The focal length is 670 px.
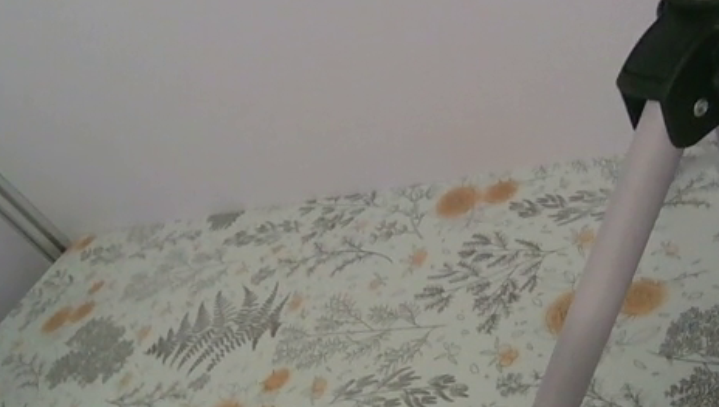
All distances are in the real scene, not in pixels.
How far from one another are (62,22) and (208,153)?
18.0 centimetres

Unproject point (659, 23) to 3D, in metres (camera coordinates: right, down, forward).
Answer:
(0.075, -0.045, 0.160)

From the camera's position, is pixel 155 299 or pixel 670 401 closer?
pixel 670 401

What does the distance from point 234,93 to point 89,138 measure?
237 millimetres

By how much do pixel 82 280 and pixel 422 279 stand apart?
1.616 feet

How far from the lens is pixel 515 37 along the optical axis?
479 millimetres

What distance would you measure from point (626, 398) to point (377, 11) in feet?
1.072

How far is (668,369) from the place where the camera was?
355 millimetres

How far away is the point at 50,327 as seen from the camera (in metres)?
0.779

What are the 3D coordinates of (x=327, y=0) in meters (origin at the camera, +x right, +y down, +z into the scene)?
(-0.023, -0.156, 0.521)

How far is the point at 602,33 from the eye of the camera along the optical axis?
450mm

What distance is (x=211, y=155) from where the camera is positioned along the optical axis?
2.348ft

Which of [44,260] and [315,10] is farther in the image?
[44,260]

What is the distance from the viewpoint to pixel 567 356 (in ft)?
0.594

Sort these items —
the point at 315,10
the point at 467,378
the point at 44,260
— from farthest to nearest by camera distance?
the point at 44,260 → the point at 315,10 → the point at 467,378

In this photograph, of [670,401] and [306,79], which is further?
[306,79]

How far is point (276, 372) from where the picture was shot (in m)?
0.521

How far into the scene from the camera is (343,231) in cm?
62.5

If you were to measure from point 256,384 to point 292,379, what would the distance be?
34 mm

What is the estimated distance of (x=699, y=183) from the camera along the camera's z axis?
17.61 inches

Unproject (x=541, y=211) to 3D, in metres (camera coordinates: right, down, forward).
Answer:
(0.143, 0.006, 0.509)

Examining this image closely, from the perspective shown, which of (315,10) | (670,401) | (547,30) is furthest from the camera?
(315,10)
